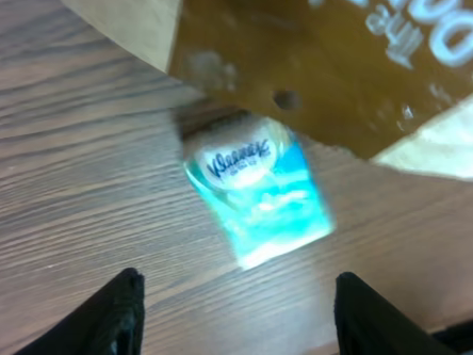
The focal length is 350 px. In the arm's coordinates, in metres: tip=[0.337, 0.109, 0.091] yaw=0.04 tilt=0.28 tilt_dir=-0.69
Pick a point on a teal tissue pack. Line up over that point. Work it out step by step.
Teal tissue pack: pixel (247, 172)
Going straight down, the gripper lands at: (215, 152)
Error right in the picture ≈ 0.013 m
Error up in the picture ≈ -0.008 m
Picture right, in the arm's axes = (cos(yaw), sin(yaw)) = (cos(0.04), sin(0.04)) = (0.999, 0.040)
Picture up, in the arm's axes = (-sin(yaw), cos(yaw)) = (-0.040, 0.999)
Move = error right × picture right + error up × picture up = 0.013 × (0.999, 0.040) + (-0.008) × (-0.040, 0.999) = (0.013, -0.007) m
New position = tip + move = (0.337, 0.109) + (0.013, -0.007) = (0.350, 0.102) m
Length of the move = √(0.013² + (-0.007)²) = 0.015 m
Lined up before the move (within 0.02 m)? 0.015 < 0.02, so yes
